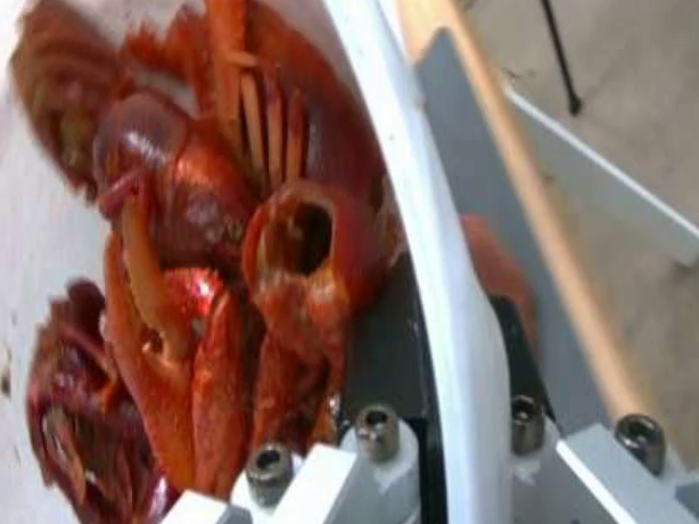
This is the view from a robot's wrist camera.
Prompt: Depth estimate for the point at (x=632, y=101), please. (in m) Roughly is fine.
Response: 1.25

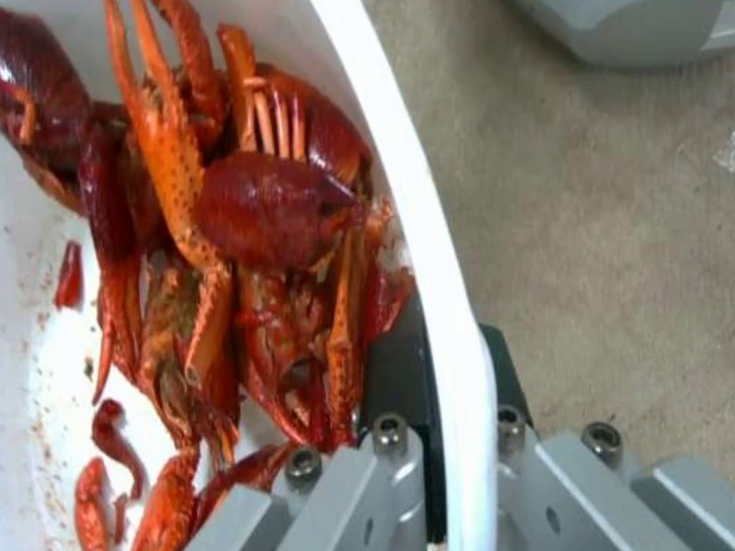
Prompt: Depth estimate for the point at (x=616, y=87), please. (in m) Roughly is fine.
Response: 0.62

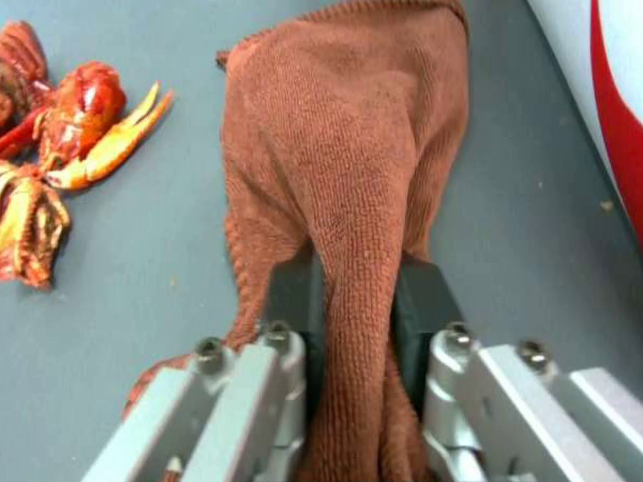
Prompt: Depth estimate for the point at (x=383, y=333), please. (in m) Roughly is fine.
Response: 0.10

